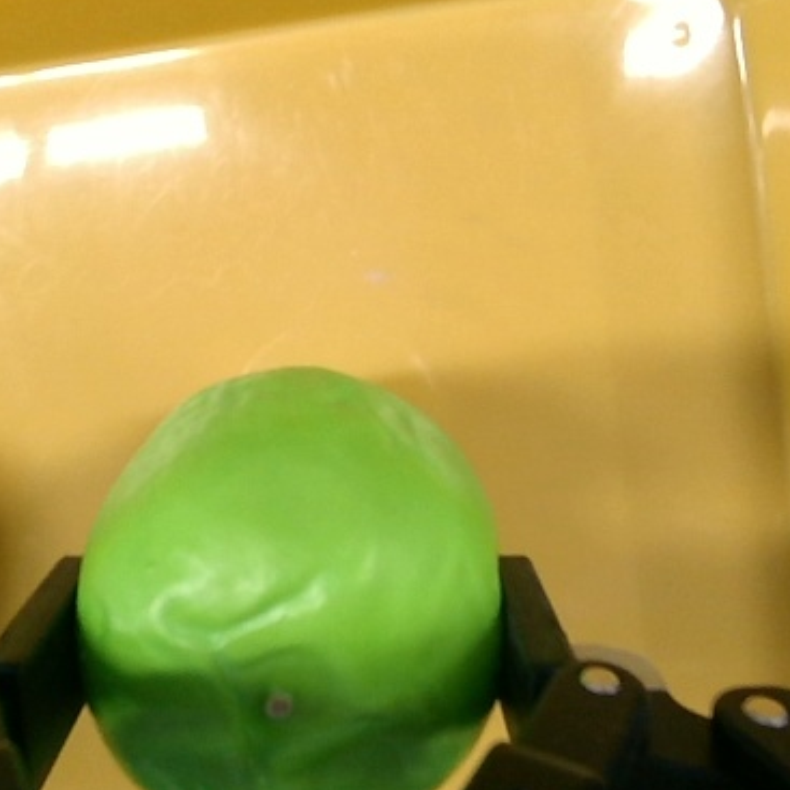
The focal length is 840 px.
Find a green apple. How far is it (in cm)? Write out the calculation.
Position in the image: (291, 573)
Opposite edges: (80, 594), (498, 594)
Size in pixels = 498 − 80 = 418 px
Actual size ≈ 7.0 cm
Distance from the camera = focal length × actual size ÷ size in pixels = 840 × 7.0 ÷ 418 = 14.1 cm
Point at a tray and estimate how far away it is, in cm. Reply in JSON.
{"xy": [534, 132], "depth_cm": 19.8}
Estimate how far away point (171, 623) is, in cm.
12.9
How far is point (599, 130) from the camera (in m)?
0.197
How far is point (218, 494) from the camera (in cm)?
13.8
